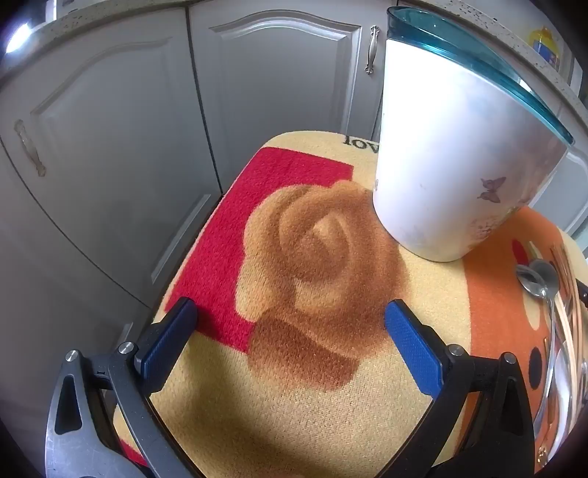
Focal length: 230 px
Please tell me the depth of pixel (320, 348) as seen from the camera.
9.3 centimetres

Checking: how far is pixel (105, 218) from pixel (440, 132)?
50.2 centimetres

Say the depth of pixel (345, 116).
42.9 centimetres

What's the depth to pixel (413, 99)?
6.7 centimetres

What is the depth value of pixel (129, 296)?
44.5 centimetres

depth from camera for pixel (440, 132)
6.5 centimetres

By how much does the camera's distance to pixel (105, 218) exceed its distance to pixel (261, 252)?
21.3 centimetres

